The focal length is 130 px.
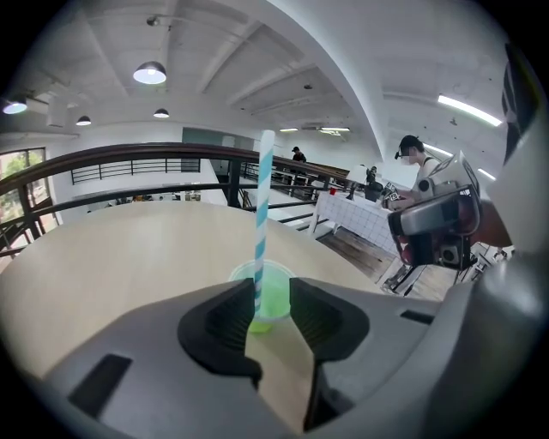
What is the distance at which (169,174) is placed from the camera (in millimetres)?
4734

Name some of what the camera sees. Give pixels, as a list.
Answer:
- blue-and-white striped straw (262, 206)
- cup (273, 287)

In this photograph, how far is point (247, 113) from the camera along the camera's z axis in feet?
18.421

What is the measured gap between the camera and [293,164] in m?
1.063

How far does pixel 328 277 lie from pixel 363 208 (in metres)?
1.026

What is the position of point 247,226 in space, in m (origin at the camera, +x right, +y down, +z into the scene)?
(-0.078, 0.028, 0.383)

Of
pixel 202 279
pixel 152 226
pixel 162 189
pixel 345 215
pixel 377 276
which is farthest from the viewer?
pixel 377 276

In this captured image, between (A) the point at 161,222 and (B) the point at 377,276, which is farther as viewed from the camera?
(B) the point at 377,276

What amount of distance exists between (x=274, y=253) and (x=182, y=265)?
193 millimetres

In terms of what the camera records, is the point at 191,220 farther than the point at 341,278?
Yes

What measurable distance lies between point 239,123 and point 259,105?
138.7 cm

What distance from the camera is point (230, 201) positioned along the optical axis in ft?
2.742

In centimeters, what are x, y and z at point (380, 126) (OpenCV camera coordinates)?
(294.0, -250.9, 252.5)

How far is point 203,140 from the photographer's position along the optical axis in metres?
5.220

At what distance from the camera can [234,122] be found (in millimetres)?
5437

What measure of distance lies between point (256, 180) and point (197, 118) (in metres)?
3.870

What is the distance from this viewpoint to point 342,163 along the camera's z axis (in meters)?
5.411

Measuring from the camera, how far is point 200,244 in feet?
0.875
